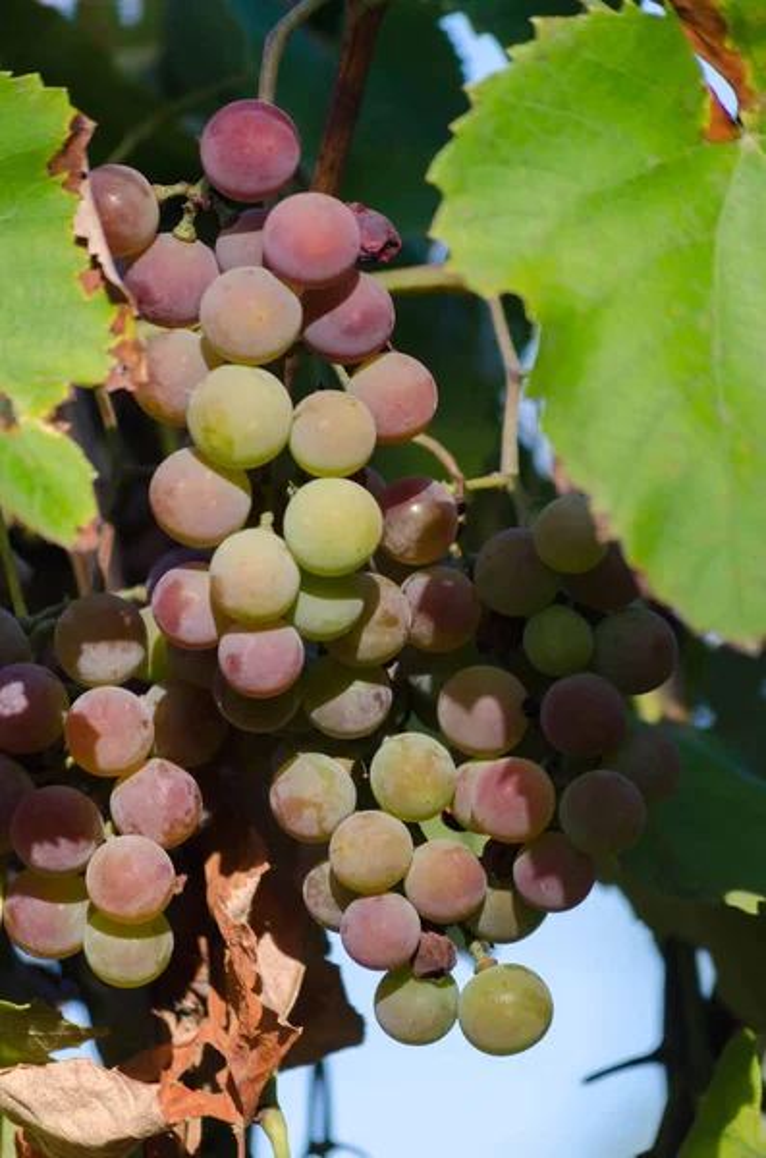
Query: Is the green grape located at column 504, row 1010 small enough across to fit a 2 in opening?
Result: yes
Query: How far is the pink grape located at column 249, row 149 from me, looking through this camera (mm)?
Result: 372 mm
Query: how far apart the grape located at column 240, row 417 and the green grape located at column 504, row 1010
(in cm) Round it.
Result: 11 cm
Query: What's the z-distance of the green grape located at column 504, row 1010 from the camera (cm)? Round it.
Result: 40 cm
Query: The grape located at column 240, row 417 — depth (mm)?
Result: 367 mm
